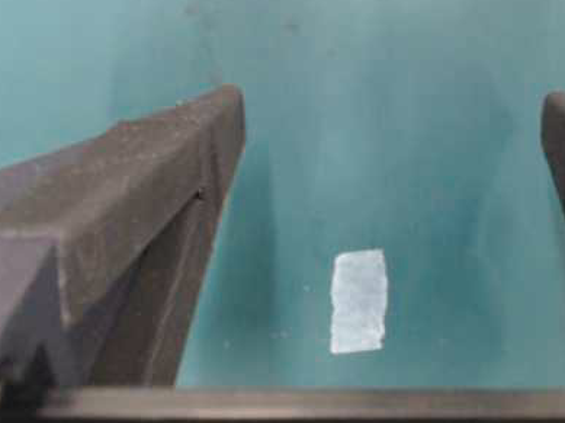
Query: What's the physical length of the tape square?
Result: 0.019 m.
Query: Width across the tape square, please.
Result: 0.011 m.
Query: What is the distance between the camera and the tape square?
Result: 0.173 m.
